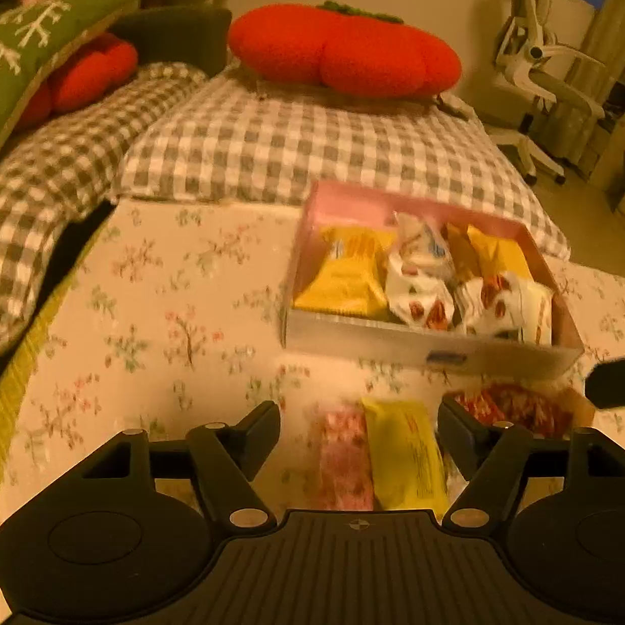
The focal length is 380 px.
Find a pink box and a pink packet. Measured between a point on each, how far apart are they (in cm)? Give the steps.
Pink box: at (340, 203), depth ≈ 39.5 cm
Pink packet: at (345, 453), depth ≈ 21.1 cm
Difference across the image ≈ 20.3 cm
Depth difference = 39.5 − 21.1 = 18.4 cm
Straight-line distance = √(difference across the image² + depth difference²) = √(20.3² + 18.4²) = 27.4 cm
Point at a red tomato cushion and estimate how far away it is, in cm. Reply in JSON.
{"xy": [345, 51], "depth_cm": 38.0}
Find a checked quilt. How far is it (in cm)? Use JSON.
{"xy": [279, 140], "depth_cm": 37.2}
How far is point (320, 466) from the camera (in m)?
0.21
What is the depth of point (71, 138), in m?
0.32
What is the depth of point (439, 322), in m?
0.28
